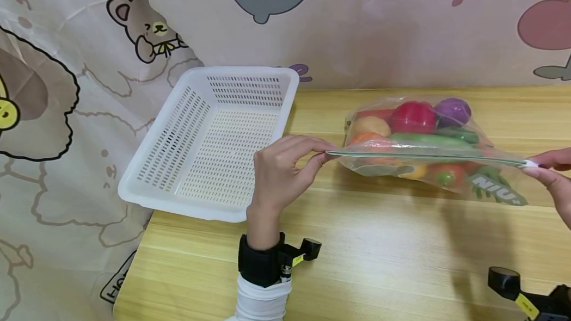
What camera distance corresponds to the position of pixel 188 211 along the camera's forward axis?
393 mm

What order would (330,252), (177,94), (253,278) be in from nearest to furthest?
(253,278) → (330,252) → (177,94)

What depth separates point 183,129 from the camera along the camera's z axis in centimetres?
55.4

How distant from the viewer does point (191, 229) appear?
48.7cm

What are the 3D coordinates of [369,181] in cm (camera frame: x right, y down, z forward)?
(15.7, 4.4, 46.4)

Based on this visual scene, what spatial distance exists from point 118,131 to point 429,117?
54.7 centimetres

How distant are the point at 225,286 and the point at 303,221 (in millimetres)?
183

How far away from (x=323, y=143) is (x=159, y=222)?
0.41 metres

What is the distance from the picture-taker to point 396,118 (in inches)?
17.30

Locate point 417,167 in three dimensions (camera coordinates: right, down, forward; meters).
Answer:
(0.211, 0.012, 0.396)

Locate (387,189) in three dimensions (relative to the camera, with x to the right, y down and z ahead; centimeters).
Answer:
(18.6, 5.8, 45.2)

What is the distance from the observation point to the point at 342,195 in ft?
1.51

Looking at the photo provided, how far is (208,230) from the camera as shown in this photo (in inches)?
18.93

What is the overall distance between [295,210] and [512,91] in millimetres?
495

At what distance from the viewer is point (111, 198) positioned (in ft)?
1.40

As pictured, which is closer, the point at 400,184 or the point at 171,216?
the point at 400,184

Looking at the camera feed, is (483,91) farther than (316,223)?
Yes

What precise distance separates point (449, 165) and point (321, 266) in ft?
0.85

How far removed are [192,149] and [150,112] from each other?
0.388 feet

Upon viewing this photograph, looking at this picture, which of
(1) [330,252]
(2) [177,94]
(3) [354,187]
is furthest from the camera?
(2) [177,94]

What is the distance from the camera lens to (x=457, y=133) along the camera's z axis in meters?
0.38

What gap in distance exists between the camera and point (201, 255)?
1.481 feet
